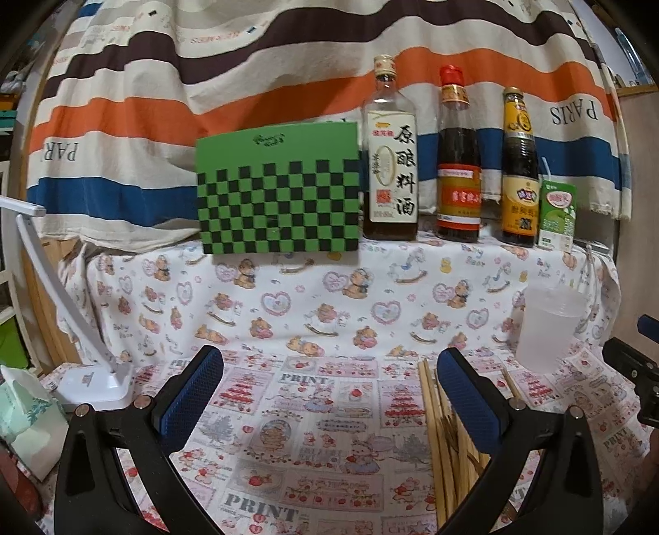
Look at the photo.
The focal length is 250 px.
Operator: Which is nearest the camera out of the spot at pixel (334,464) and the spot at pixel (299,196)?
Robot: the spot at pixel (334,464)
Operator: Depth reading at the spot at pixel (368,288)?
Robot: 0.293 m
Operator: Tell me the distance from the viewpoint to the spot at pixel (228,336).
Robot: 0.319 m
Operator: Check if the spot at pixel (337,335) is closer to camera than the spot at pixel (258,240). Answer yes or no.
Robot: no
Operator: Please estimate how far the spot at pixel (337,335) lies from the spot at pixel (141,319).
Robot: 0.318 m
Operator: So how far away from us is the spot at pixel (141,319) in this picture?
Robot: 0.325 m
